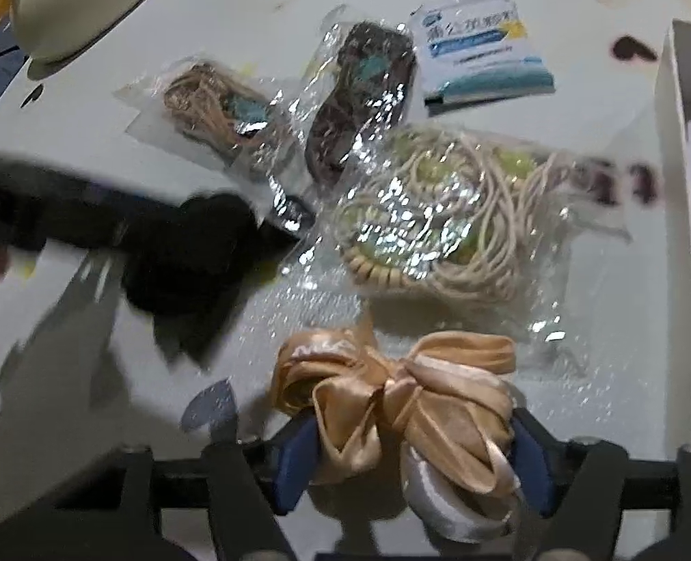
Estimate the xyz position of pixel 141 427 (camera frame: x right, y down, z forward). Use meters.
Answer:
(-0.096, 0.067, 0.217)

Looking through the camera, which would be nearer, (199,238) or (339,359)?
(339,359)

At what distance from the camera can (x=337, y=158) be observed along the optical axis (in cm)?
22.6

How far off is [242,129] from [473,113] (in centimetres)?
12.1

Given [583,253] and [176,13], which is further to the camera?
[176,13]

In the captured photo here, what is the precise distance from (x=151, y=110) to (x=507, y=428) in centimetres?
31.8

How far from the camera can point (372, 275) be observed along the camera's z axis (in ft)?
0.61

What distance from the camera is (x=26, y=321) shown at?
0.27 m

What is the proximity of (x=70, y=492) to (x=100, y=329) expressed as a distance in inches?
7.77

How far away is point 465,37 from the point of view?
26.6 centimetres

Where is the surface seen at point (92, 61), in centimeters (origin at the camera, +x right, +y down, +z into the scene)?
(-24.6, -20.5, 40.7)

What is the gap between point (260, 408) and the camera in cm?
20.5

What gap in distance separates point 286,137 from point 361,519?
0.18 metres

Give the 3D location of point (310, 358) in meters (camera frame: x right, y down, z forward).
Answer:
(-0.010, 0.021, 0.140)

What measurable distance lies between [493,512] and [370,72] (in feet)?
0.73

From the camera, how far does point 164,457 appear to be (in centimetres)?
20.7

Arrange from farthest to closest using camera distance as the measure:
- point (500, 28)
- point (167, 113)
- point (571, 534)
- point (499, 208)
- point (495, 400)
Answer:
1. point (167, 113)
2. point (500, 28)
3. point (499, 208)
4. point (495, 400)
5. point (571, 534)

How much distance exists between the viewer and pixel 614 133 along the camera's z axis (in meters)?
0.22

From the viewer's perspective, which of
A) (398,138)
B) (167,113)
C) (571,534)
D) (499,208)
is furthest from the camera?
(167,113)

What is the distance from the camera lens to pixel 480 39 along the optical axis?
26.0cm

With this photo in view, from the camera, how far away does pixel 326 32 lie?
314 mm

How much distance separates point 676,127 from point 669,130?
2.3 centimetres

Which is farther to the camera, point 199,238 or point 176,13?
point 176,13
